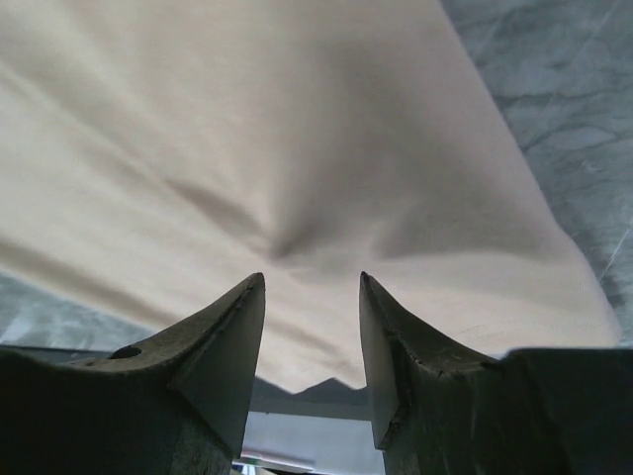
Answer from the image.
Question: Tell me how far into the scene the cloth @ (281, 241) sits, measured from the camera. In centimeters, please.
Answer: about 15.5 centimeters

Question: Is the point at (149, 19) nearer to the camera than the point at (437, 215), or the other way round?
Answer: the point at (149, 19)

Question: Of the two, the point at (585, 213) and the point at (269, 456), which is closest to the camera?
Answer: the point at (585, 213)

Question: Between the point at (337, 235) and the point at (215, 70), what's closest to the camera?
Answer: the point at (215, 70)

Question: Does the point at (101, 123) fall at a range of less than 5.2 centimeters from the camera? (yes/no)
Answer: no

